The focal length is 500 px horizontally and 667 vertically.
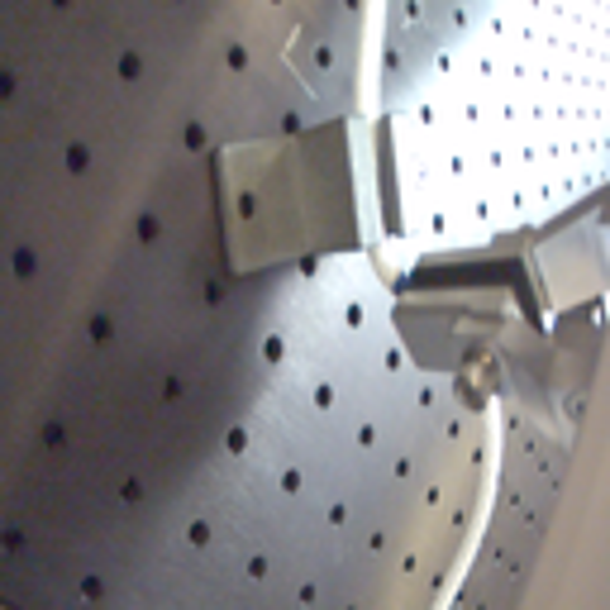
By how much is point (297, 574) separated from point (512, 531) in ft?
0.490

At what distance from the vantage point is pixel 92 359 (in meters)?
0.123

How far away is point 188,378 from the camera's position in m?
0.140

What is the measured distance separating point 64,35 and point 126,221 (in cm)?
4.2

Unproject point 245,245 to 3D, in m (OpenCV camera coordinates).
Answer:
(-0.019, -0.014, 0.145)

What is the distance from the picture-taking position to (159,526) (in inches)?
5.32

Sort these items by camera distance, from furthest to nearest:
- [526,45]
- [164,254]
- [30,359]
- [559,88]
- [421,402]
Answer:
1. [559,88]
2. [526,45]
3. [421,402]
4. [164,254]
5. [30,359]

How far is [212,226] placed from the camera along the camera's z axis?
14.2cm

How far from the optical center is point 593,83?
310 mm

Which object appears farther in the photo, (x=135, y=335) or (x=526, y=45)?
(x=526, y=45)

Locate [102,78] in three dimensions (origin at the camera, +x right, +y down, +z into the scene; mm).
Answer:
(-55, -46, 120)

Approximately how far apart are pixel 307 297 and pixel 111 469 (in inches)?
2.91

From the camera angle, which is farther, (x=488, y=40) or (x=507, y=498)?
(x=507, y=498)

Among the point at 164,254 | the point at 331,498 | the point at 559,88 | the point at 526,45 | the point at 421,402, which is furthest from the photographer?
the point at 559,88

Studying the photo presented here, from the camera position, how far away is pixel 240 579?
0.499 feet

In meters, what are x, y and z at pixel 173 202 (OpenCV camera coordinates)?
(-0.038, -0.022, 0.135)

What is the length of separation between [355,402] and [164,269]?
79 mm

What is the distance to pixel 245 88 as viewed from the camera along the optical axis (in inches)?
5.76

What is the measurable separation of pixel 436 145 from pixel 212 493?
5.36 inches

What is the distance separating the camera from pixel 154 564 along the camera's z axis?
0.134 m

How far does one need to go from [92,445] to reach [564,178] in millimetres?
279

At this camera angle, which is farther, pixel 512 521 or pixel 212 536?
pixel 512 521

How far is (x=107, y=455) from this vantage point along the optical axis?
0.126 meters
